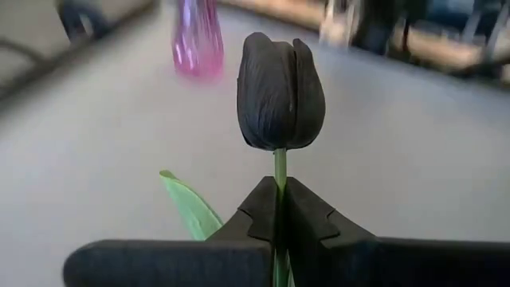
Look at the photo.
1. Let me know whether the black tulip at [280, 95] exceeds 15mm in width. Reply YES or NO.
YES
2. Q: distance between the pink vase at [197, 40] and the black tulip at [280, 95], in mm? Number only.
258
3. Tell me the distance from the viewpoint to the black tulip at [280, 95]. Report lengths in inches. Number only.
4
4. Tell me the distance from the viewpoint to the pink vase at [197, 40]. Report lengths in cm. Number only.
31
